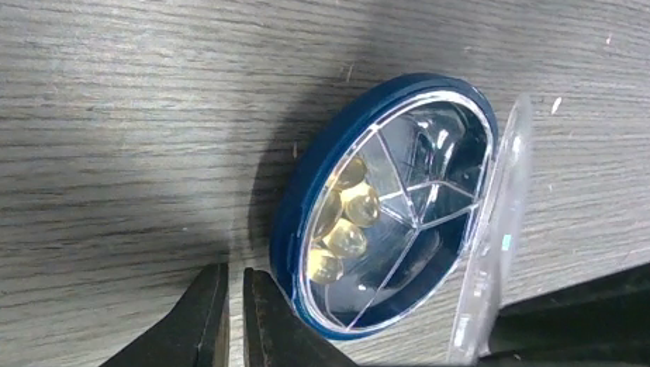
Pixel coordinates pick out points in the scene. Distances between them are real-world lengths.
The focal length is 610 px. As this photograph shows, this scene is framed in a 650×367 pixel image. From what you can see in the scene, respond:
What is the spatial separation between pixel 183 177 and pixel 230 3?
0.038 m

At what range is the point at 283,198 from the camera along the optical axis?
0.465ft

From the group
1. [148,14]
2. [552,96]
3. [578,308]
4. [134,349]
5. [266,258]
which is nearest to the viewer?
[134,349]

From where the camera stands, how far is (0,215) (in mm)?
105

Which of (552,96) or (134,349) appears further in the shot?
(552,96)

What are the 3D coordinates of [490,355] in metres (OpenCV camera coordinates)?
(0.038, 0.040, 0.147)

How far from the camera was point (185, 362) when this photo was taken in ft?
0.275

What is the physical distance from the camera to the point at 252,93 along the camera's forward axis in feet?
0.437

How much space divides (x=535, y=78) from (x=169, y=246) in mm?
133

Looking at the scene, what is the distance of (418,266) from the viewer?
0.182m

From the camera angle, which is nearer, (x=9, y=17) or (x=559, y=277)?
(x=9, y=17)

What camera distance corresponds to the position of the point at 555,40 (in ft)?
0.670

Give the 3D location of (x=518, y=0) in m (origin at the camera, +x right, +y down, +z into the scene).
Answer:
(0.054, -0.052, 0.183)

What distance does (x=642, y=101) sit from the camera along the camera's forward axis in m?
0.267

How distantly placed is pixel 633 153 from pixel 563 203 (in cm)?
5.1

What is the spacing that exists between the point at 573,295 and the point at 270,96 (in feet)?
0.253

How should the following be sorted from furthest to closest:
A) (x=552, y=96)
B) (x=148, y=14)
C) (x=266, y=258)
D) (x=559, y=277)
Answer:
1. (x=559, y=277)
2. (x=552, y=96)
3. (x=266, y=258)
4. (x=148, y=14)

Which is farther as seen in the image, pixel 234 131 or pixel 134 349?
pixel 234 131

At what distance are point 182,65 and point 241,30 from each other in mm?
15

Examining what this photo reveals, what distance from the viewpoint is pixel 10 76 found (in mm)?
98

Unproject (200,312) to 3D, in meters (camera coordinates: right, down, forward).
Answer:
(-0.023, 0.023, 0.107)

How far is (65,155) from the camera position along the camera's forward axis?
0.360 feet

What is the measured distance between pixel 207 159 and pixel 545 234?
0.175m
